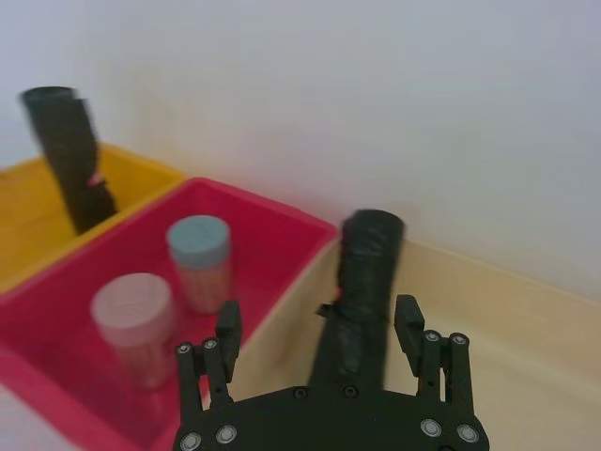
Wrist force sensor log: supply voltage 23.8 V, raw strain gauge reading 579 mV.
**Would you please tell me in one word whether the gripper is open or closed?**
Open

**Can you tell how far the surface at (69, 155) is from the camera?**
I'd estimate 351 millimetres.

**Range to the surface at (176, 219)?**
The surface at (176, 219) sits about 386 millimetres away.

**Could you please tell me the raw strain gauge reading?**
The raw strain gauge reading is 579 mV.

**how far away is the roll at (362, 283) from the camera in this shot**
265 millimetres, roughly.

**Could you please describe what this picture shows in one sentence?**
A black gripper is in front of a cream bin holding a black cylindrical object, beside a red bin with two lidded canisters and a yellow bin with another black object, all against a pale wall.

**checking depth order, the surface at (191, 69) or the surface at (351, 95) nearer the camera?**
The surface at (351, 95) is closest.

